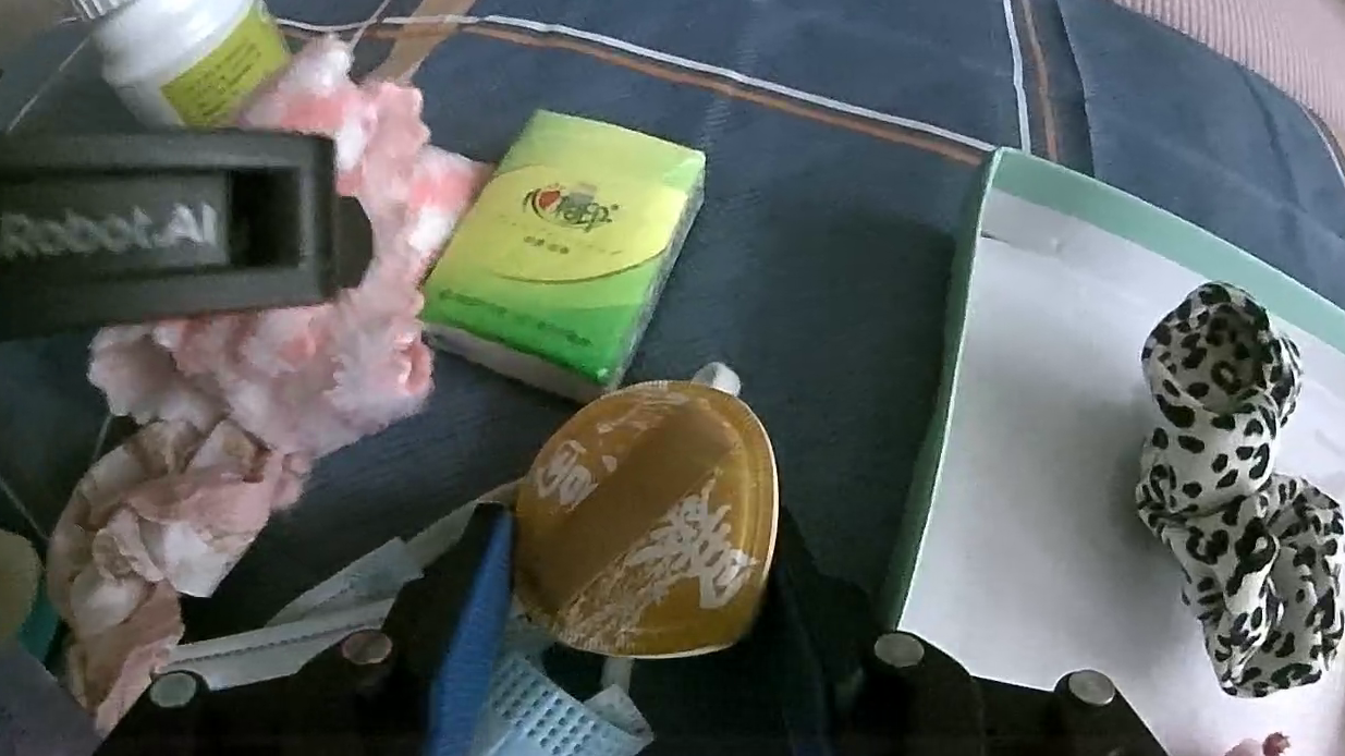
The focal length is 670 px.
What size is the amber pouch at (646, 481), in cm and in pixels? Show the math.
True span ≈ 4.6 cm
Edges: (646, 382), (646, 658)
Apparent span = 658 − 382 = 276 px
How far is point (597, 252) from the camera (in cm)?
14.1
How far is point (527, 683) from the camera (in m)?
0.103
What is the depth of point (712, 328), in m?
0.154
